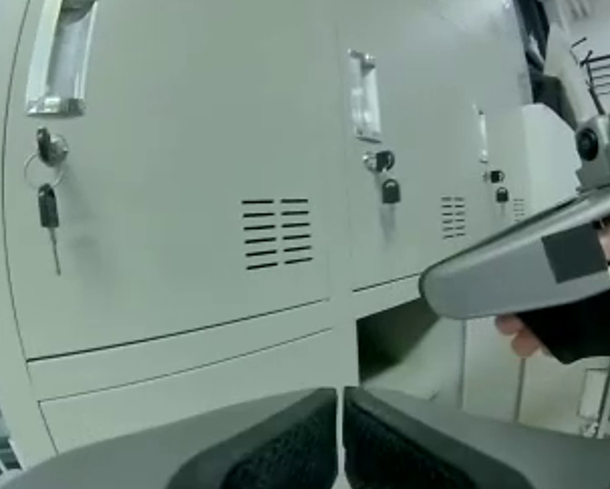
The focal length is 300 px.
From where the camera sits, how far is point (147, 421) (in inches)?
8.56

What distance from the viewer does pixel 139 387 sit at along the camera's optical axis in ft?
0.707

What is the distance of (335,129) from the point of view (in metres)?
0.311

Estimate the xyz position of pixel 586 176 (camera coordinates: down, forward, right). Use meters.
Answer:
(-0.039, 0.126, 0.155)

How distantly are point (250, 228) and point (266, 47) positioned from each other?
176 mm

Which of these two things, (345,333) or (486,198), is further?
(486,198)

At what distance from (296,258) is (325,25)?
0.263 m

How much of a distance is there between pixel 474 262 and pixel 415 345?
0.549 metres

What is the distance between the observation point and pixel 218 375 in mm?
250

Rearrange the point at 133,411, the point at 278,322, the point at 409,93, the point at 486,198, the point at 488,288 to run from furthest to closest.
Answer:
the point at 486,198 > the point at 409,93 > the point at 278,322 > the point at 133,411 > the point at 488,288

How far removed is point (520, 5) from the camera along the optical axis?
10.429ft

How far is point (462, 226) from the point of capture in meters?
0.450

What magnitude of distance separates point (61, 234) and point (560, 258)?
0.283 meters

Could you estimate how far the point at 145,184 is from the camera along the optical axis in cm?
21.9

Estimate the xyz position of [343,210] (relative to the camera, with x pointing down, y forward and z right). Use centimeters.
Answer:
(-3.6, 31.9, 4.0)

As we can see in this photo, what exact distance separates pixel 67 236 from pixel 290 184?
0.617 ft

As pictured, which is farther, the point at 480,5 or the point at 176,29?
the point at 480,5

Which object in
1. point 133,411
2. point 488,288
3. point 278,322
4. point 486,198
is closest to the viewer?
point 488,288

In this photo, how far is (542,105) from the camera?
0.609 meters

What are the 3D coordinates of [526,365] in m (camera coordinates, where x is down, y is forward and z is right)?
(0.208, 0.417, 0.370)

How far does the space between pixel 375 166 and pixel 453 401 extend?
47.9cm

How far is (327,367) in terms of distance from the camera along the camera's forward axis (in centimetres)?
31.0

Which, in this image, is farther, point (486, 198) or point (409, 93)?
point (486, 198)
